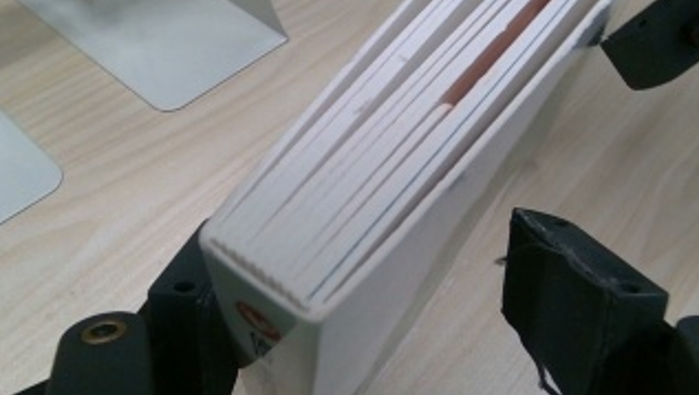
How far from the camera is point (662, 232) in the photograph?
8.75 inches

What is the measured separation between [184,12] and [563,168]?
0.728ft

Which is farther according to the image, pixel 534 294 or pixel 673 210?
pixel 673 210

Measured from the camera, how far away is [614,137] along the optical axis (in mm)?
255

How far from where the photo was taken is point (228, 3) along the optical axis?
282 mm

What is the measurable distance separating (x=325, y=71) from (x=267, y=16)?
0.048m

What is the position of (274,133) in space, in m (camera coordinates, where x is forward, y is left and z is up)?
(0.230, 0.036, 0.030)

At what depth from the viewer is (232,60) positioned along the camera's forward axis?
255 mm

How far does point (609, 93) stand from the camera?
277 mm

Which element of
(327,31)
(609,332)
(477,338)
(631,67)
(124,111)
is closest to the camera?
(609,332)

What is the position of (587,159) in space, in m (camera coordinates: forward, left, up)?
(0.244, -0.121, 0.019)

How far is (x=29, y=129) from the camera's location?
0.706ft

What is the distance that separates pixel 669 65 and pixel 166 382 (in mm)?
163

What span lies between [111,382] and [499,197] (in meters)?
0.194

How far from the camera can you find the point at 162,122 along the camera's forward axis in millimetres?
226

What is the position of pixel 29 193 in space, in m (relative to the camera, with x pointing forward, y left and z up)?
(0.195, 0.132, 0.002)

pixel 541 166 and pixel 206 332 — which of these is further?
pixel 541 166

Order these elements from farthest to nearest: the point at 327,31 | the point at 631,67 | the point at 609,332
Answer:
the point at 327,31 > the point at 631,67 > the point at 609,332

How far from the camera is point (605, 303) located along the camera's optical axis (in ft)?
0.232

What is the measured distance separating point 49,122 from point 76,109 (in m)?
0.013

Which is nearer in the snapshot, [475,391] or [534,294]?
[534,294]

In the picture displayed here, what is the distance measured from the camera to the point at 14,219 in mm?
188

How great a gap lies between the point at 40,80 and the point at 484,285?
0.229 meters
